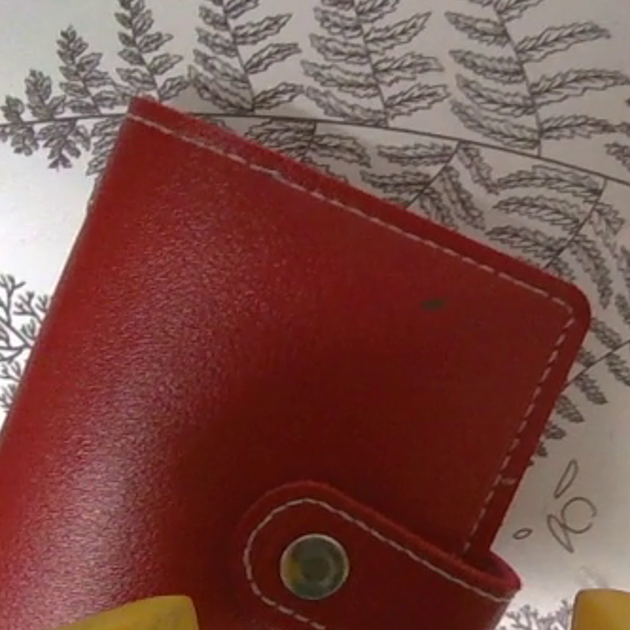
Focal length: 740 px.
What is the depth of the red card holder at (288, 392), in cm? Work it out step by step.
Physical span ~ 7.4 cm
Opposite edges: (18, 390), (516, 587)
Span in the image = sqrt((516 - 18)**2 + (587 - 390)**2) = 536 px
Depth = focal length * physical span / span in the image = 740 * 7.4 / 536 = 10.2 cm
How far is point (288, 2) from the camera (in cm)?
11.7
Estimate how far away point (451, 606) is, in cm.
9.8
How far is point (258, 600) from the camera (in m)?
0.10
